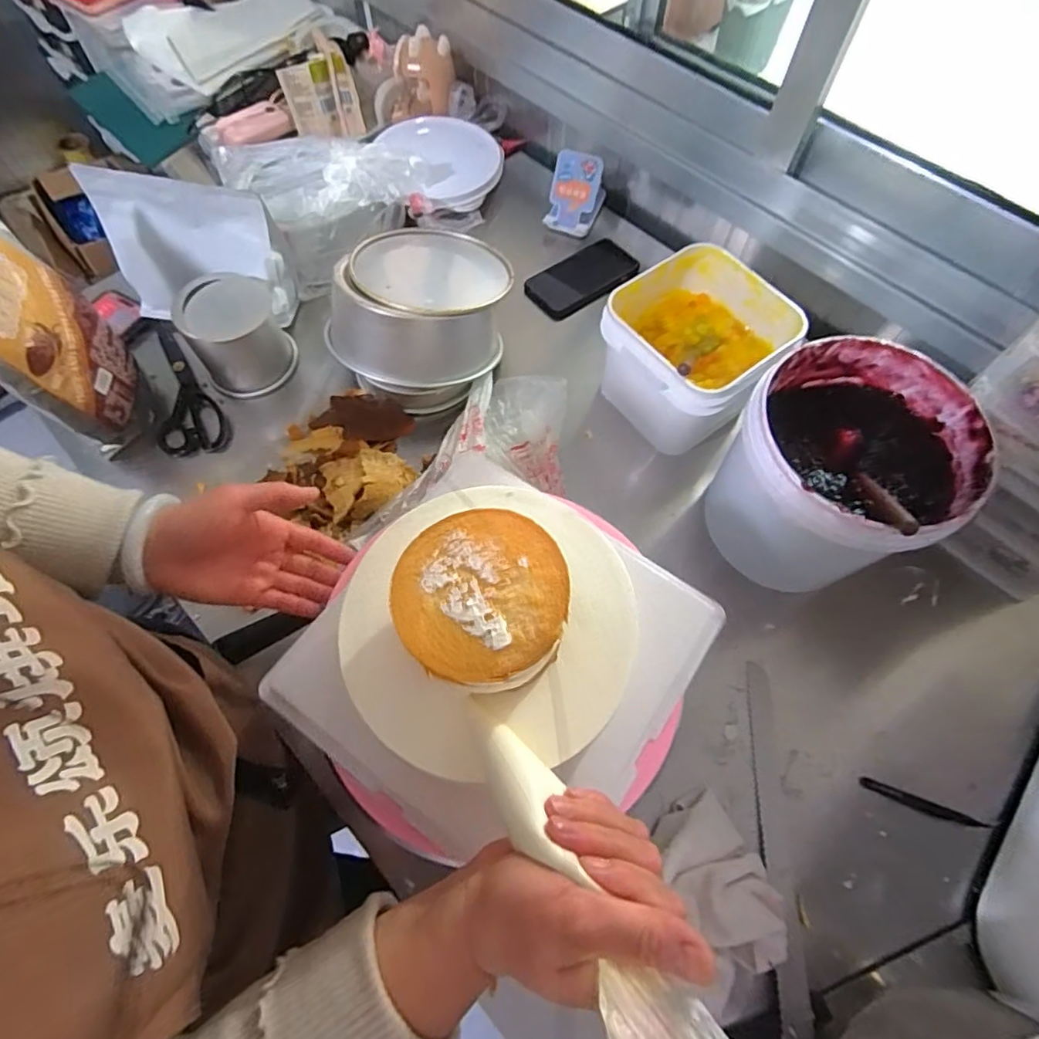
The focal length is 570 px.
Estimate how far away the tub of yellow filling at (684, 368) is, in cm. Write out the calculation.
Edges: (620, 414), (760, 276)
Actual size across the line of sight ≈ 22.9 cm
Size in the image = √((760 - 620)² + (414 - 276)²) = 197 px
Depth = focal length × actual size / size in the image = 570 × 22.9 / 197 = 66.3 cm
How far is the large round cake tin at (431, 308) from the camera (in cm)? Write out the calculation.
Edges: (331, 290), (511, 289)
Actual size across the line of sight ≈ 21.3 cm
Size in the image = √((511 - 331)² + (290 - 289)²) = 180 px
Depth = focal length × actual size / size in the image = 570 × 21.3 / 180 = 67.5 cm
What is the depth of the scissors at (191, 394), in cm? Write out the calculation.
Edges: (171, 325), (176, 457)
Actual size across the line of sight ≈ 16.5 cm
Size in the image = √((176 - 171)² + (457 - 325)²) = 132 px
Depth = focal length × actual size / size in the image = 570 × 16.5 / 132 = 71.2 cm
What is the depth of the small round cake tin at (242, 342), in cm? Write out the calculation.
Edges: (200, 278), (278, 388)
Actual size across the line of sight ≈ 16.3 cm
Size in the image = √((278 - 200)² + (388 - 278)²) = 135 px
Depth = focal length × actual size / size in the image = 570 × 16.3 / 135 = 68.8 cm
